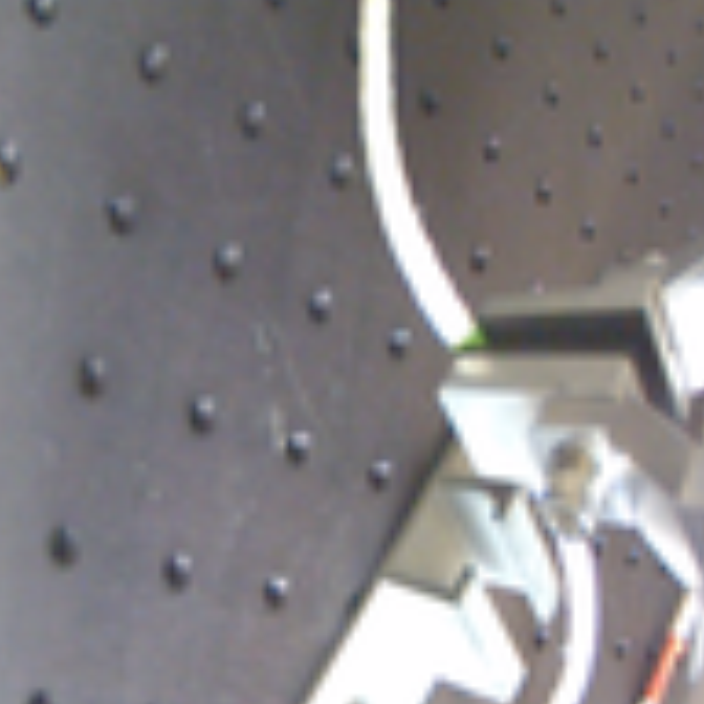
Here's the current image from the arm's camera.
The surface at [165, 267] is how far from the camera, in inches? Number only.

6.1

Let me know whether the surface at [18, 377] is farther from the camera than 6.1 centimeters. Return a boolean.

true

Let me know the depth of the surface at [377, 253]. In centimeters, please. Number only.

19.0

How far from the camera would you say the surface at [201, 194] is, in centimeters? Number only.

16.1

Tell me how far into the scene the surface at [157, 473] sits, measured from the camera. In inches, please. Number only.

6.0

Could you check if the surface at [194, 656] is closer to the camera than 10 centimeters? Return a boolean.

false

